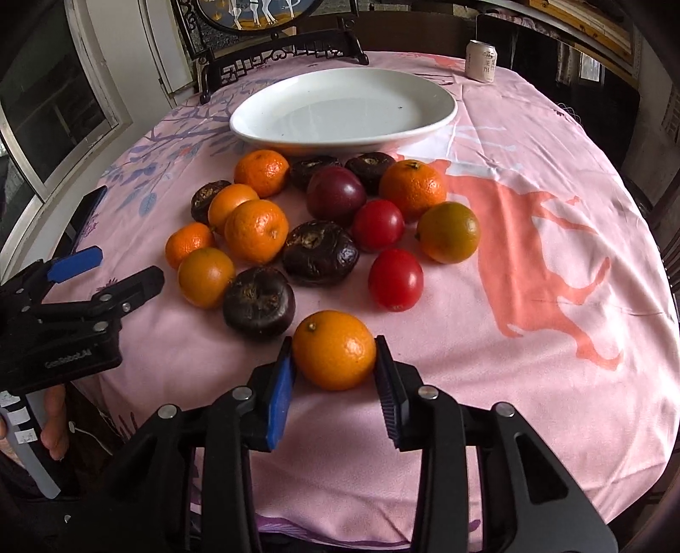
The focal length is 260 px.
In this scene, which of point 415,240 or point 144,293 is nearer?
point 144,293

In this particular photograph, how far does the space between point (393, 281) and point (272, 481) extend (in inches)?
4.40

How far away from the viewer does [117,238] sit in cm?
21.1

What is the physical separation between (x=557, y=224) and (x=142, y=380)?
1.002 ft

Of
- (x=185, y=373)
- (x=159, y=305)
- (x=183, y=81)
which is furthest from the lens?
(x=183, y=81)

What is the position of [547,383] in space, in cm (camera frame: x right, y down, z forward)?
(11.1, 5.5, 9.5)

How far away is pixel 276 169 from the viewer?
0.182 meters

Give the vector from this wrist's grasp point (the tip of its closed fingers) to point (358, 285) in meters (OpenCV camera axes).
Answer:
(0.011, -0.032, 0.020)

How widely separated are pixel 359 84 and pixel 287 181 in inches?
9.61

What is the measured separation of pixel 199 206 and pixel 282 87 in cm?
24.4

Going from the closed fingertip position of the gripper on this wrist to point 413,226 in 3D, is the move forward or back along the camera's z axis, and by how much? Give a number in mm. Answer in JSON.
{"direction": "forward", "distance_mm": 31}

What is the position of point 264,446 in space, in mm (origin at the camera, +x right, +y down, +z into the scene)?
(-20, 47, 61)

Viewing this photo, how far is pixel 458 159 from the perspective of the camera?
0.203 metres

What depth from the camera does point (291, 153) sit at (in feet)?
0.639

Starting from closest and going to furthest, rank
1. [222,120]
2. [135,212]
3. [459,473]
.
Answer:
[459,473]
[135,212]
[222,120]

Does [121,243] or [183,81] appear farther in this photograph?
[183,81]

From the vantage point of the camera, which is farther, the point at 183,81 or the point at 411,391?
the point at 183,81

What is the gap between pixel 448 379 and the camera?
0.358 ft

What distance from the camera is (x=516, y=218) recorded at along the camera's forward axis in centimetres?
15.8

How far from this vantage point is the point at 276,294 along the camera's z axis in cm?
12.9

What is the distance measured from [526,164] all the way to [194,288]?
303mm

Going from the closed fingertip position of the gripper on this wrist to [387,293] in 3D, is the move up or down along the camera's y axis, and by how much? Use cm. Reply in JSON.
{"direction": "up", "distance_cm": 2.9}

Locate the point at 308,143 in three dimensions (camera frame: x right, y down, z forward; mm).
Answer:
(-21, -101, 178)

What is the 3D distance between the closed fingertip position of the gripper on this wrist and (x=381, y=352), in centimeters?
3.5

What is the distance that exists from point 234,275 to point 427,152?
195 mm

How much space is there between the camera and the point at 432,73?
0.363 m

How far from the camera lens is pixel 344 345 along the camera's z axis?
0.315ft
